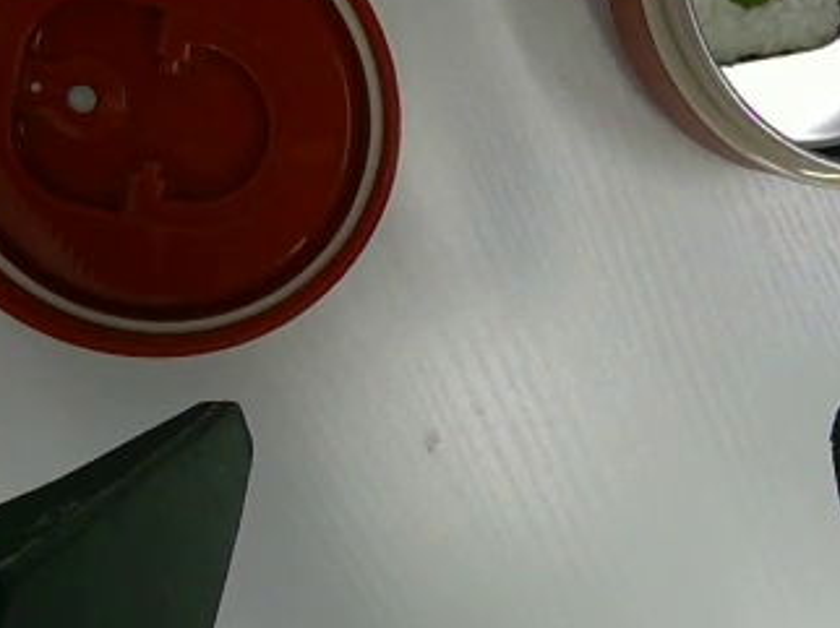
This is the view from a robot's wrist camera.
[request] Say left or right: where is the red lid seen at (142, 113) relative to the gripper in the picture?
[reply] left
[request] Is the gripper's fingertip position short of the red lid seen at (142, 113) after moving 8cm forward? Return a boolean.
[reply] True
